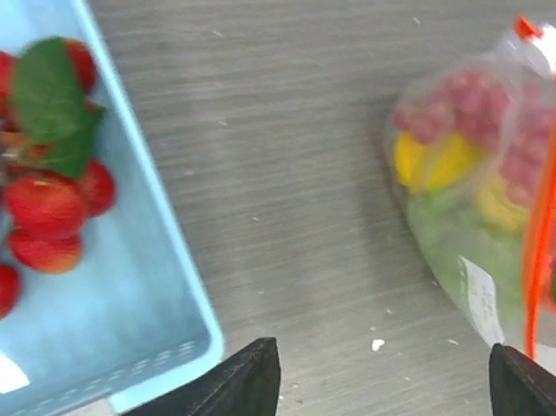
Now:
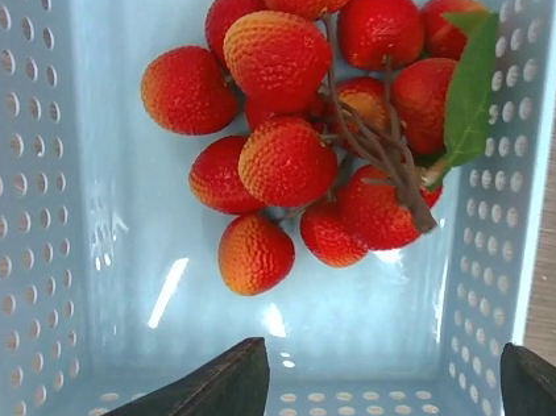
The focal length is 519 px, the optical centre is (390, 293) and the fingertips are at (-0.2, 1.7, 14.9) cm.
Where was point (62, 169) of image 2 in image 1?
out of view
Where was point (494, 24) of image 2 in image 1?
[58, 43]
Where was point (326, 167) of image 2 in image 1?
out of view
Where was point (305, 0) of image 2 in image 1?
out of view
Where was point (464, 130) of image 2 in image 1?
[42, 117]
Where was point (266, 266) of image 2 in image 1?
out of view
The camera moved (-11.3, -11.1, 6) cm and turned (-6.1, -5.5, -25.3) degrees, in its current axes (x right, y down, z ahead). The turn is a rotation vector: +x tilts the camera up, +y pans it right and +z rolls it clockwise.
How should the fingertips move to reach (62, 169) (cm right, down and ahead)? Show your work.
Same point in image 1: out of view, so can't triangulate
Depth: about 22.8 cm
Right of the camera: about -14.6 cm
Down from the camera: about -5.5 cm
From the fingertips = (right, down, depth) - fingertips = (-14.6, -5.5, 22.8) - (-0.2, 1.7, 14.9) = (-14.4, -7.2, 7.9) cm
Between the fingers? no
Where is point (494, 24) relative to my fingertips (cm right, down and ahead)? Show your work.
Same point in image 1: (58, 43)
Lens distortion: small
Corrected for the turn = (58, 43) rotated by (6.1, 5.5, 25.3) degrees = (253, -128)
Parallax in x = 253 - 494 = -241 px
Pixels from centre = 253 - 390 = -137 px
Depth = (focal length * move right - pixels from centre * move ahead) / parallax = (519 * (-11.3) - (-137) * 6) / (-241) = (-5864.7 - (-822)) / (-241) = -5042.7 / (-241) = 20.9 cm
Right of the camera: about 4.2 cm
Down from the camera: about -11.0 cm
From the fingertips = (right, down, depth) - fingertips = (4.2, -11.0, 20.9) - (-0.2, 1.7, 14.9) = (4.4, -12.7, 6.0) cm
Between the fingers? no
